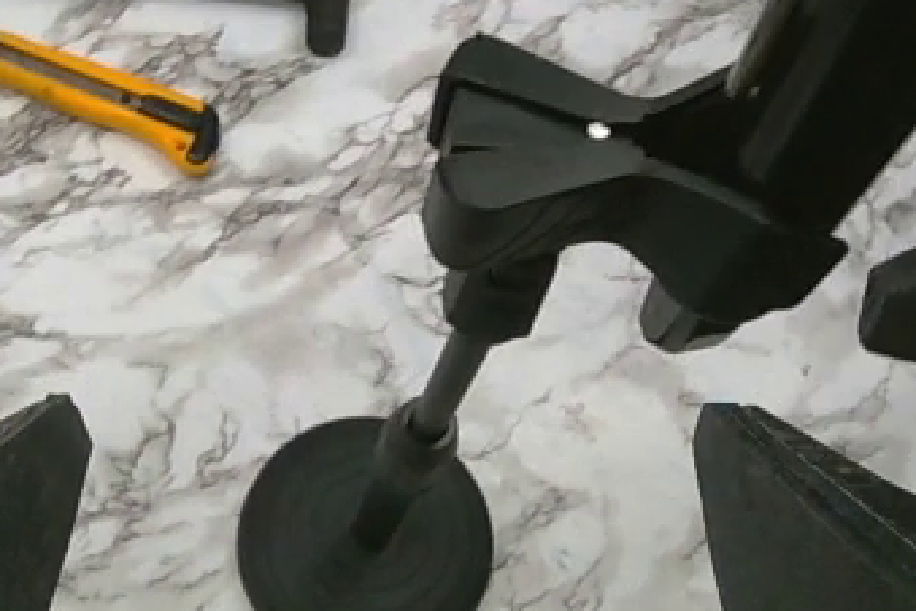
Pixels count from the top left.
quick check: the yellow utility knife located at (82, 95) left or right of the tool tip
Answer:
left
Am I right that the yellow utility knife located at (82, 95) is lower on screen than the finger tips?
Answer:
no
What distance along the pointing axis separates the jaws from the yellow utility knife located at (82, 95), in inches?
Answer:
approximately 12.9 inches
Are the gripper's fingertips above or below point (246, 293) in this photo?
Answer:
below
